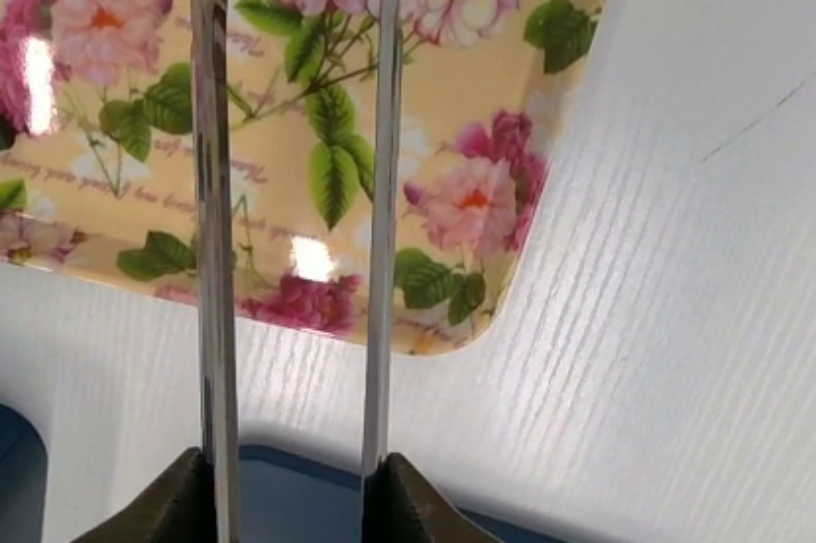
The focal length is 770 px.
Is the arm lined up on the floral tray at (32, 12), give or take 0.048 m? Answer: No.
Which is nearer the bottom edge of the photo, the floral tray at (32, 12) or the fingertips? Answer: The fingertips.
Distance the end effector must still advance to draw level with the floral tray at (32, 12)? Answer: 13.6 cm.
